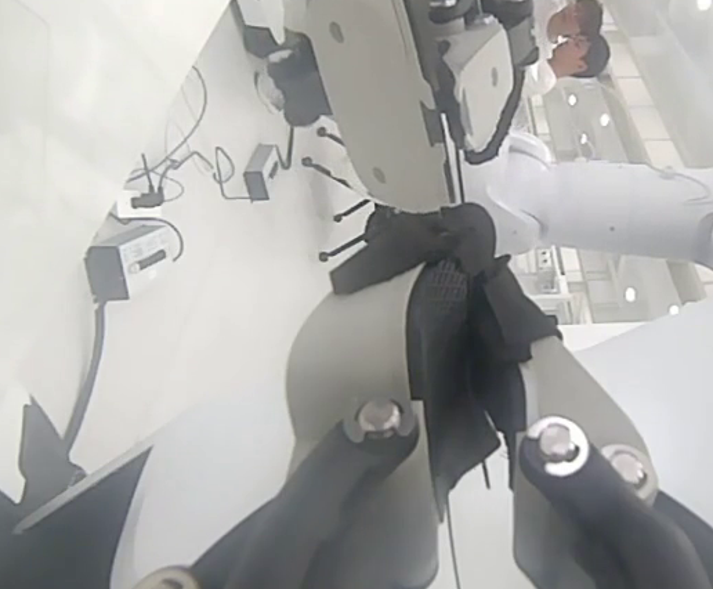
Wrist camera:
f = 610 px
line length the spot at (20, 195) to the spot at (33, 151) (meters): 0.03
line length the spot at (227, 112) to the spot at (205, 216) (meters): 0.47
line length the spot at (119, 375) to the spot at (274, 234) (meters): 1.26
